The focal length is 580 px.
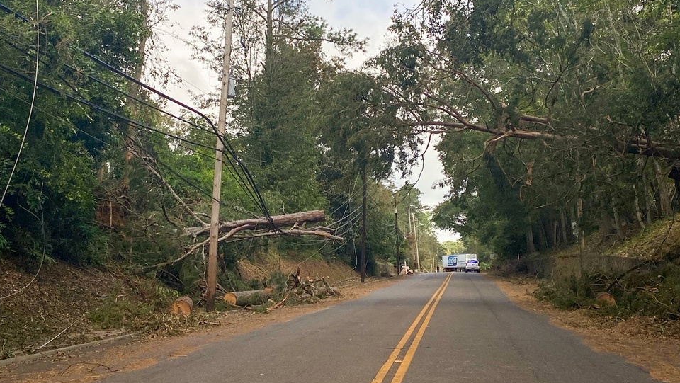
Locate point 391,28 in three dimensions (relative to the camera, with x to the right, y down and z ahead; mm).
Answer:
(1548, -4909, 17356)

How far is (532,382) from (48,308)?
35.9 ft

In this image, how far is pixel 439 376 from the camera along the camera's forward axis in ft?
24.0

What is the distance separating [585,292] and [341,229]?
2742 centimetres

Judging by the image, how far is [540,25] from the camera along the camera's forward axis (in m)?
16.4

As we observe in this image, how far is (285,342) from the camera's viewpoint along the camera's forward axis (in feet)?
34.7

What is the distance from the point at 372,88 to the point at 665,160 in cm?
840

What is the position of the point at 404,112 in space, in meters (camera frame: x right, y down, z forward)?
(2.04, -2.50, 18.27)

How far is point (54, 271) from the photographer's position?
15.3m

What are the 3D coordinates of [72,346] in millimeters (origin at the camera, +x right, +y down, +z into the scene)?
(-4855, 2817, 10488)

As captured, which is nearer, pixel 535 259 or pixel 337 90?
pixel 337 90

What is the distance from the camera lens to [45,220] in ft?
49.8

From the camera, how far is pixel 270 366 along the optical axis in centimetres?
815

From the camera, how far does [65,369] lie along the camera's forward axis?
8342mm

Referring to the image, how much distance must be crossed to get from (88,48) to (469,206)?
3207 centimetres

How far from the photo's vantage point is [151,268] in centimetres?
1900

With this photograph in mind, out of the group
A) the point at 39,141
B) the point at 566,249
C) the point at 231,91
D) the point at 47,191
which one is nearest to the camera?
the point at 39,141

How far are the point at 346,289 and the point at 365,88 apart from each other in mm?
15021

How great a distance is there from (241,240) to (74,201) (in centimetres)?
719

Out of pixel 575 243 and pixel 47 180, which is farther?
pixel 575 243

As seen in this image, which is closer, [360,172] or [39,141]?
[39,141]

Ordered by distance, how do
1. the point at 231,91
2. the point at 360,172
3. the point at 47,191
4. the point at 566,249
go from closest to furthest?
the point at 47,191, the point at 231,91, the point at 360,172, the point at 566,249

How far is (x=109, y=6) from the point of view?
1974cm
